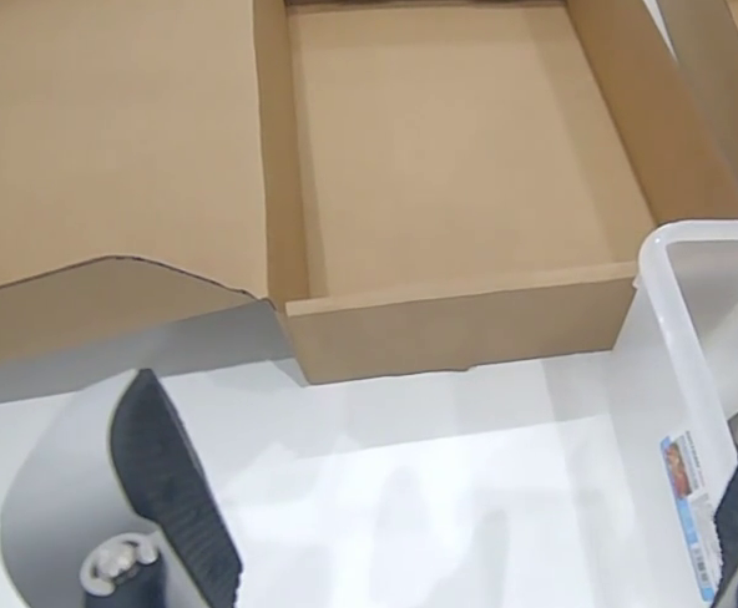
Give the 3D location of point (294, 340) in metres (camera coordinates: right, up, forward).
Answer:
(-0.031, -0.016, 0.253)

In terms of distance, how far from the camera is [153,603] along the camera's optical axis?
7.7 centimetres

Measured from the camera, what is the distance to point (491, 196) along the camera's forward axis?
1.133 feet

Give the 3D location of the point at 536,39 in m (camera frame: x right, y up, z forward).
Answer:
(0.113, 0.178, 0.419)

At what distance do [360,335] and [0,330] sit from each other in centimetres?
13.2

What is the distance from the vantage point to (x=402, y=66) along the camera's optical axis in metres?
0.403

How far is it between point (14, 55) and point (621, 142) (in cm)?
34.8

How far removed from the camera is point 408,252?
325mm

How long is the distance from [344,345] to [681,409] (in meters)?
0.136

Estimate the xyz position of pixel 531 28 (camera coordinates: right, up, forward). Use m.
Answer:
(0.111, 0.188, 0.426)

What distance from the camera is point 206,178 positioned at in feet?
0.891

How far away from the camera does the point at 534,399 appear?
27.9 cm

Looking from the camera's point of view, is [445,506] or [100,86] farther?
[100,86]

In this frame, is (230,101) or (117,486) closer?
(117,486)

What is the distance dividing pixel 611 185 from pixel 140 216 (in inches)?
10.02

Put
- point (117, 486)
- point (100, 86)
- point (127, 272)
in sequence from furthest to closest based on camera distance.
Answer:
1. point (100, 86)
2. point (127, 272)
3. point (117, 486)

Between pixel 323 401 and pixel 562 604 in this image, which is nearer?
pixel 562 604

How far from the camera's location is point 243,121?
0.286 metres

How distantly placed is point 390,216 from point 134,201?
0.130 m

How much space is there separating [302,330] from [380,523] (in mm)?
90

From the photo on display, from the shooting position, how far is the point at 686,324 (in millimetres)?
200

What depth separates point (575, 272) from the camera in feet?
0.793

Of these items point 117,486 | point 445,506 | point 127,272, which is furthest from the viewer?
point 445,506
